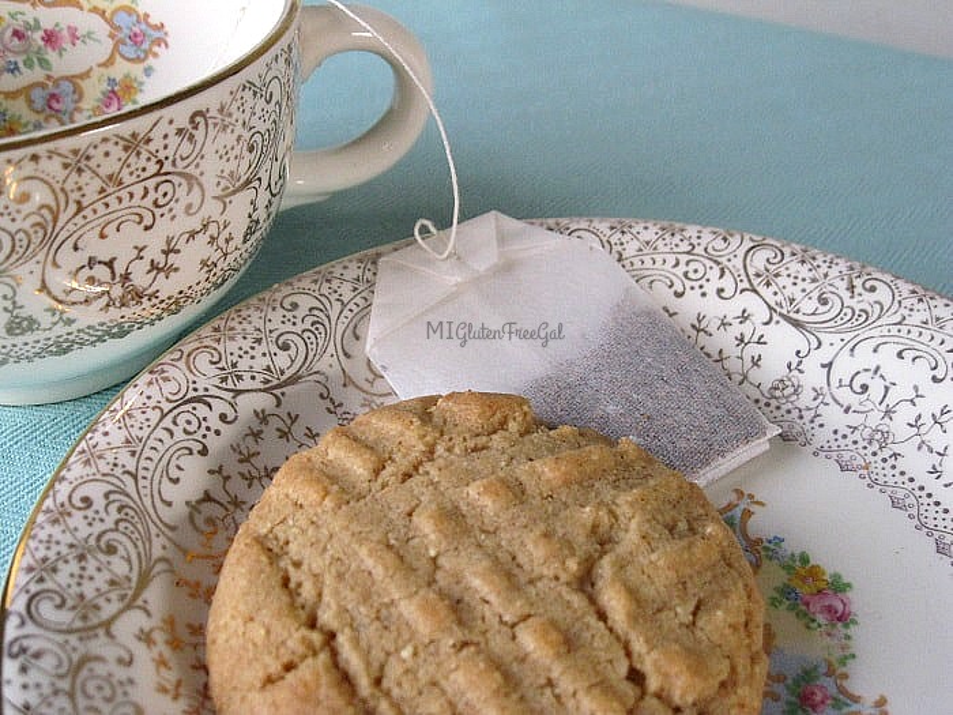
Checking the tea bag at (552, 335) against the cookie at (481, 576), the one with less depth is the cookie.
Measured end to end, the cookie at (481, 576) is approximately 6 centimetres.
